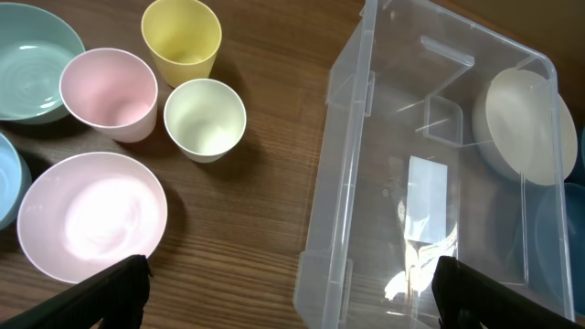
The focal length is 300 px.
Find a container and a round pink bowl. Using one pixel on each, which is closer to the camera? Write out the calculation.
Container: pixel (415, 204), depth ≈ 43.0 cm
Round pink bowl: pixel (92, 222), depth ≈ 30.3 cm
Comparison: 30.3 < 43.0
Closer: round pink bowl
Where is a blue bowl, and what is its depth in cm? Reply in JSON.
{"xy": [15, 173], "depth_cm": 26.2}
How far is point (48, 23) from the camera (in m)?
0.303
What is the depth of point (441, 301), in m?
0.090
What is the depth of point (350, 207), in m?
0.247
